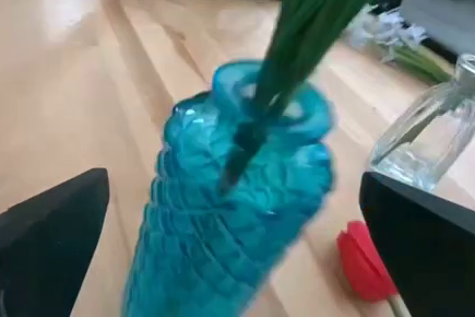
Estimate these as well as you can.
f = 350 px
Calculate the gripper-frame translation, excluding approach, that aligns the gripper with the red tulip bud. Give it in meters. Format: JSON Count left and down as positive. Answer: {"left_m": -0.079, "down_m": 0.089}
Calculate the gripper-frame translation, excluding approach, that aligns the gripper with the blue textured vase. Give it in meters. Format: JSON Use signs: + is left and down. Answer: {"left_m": 0.007, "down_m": 0.005}
